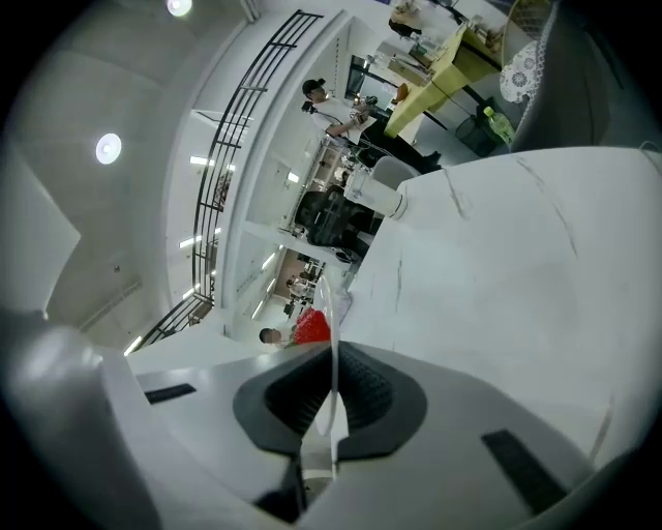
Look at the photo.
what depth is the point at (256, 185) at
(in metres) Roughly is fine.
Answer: 2.6
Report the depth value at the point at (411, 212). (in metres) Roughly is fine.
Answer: 0.4
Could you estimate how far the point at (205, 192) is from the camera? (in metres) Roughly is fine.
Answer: 2.7
